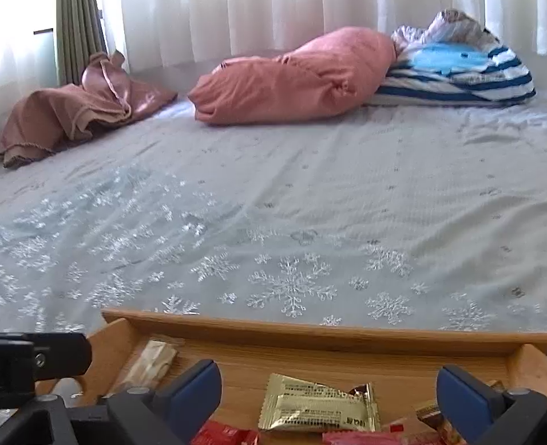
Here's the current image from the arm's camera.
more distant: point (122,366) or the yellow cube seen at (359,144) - Can't see any yellow cube.
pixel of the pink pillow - (300,75)
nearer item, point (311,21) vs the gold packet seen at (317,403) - The gold packet seen at (317,403).
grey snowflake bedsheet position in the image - (306,243)
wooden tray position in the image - (335,334)
